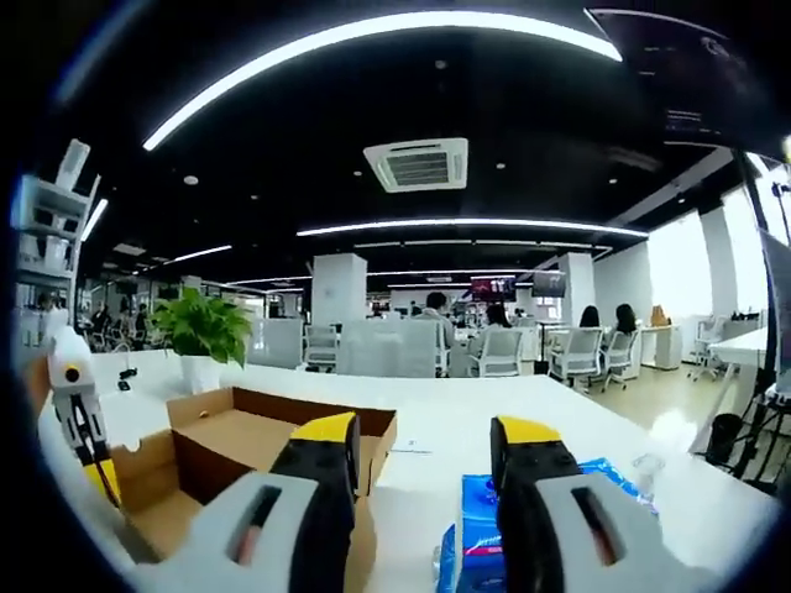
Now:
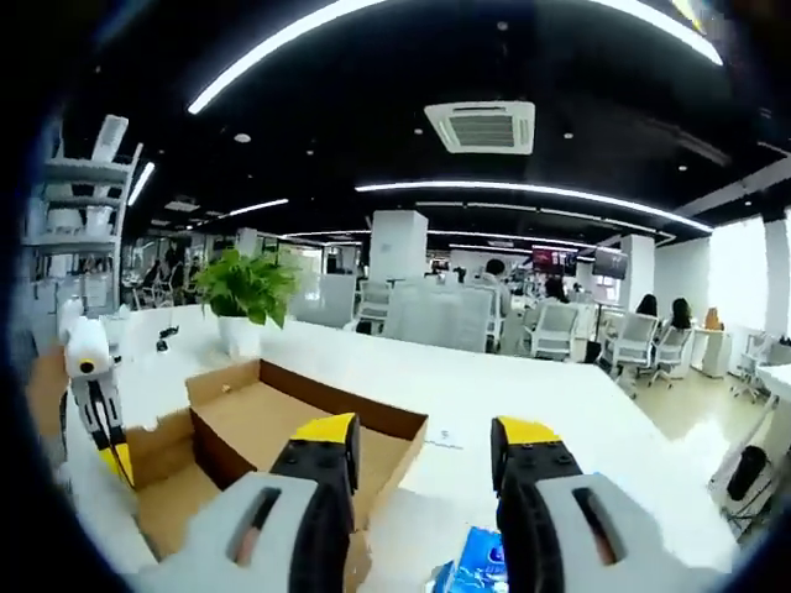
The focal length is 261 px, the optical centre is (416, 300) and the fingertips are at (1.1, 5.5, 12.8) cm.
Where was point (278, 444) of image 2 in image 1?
[276, 446]
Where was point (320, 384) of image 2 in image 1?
[301, 402]
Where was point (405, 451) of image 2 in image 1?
[376, 447]
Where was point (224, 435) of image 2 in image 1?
[213, 449]
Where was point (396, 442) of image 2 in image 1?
[370, 440]
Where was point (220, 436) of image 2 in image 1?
[208, 448]
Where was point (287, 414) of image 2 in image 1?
[270, 431]
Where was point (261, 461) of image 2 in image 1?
[257, 464]
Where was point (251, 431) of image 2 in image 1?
[239, 445]
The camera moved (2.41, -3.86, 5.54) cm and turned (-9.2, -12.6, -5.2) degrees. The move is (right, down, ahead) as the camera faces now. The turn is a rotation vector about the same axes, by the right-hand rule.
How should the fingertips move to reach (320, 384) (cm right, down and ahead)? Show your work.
Match in image 1: (301, 402)
Lens distortion: too large to triangulate
Depth ~ 33.2 cm
Right of the camera ~ -13.3 cm
Down from the camera ~ 11.7 cm
From the fingertips = (right, down, depth) - fingertips = (-13.3, 11.7, 33.2) - (1.1, 5.5, 12.8) = (-14.4, 6.2, 20.4) cm
Between the fingers? no
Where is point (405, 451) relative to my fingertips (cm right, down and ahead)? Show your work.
Match in image 1: (376, 447)
Lens distortion: noticeable, but triangulation still works here
With the camera's turn undone = (376, 447) rotated by (9.2, 12.6, 5.2) degrees = (424, 393)
Shift in y = 393 - 451 = -58 px
Pixels from centre = 393 - 300 = 93 px
Depth = (focal length * move down - pixels from centre * move ahead) / shift = (261 * (-3.86) - 93 * 5.54) / (-58) = (-1007.46 - 515.22) / (-58) = -1522.68 / (-58) = 26.3 cm
Right of the camera ~ -1.2 cm
Down from the camera ~ 17.3 cm
From the fingertips = (right, down, depth) - fingertips = (-1.2, 17.3, 26.3) - (1.1, 5.5, 12.8) = (-2.3, 11.8, 13.5) cm
Between the fingers? no
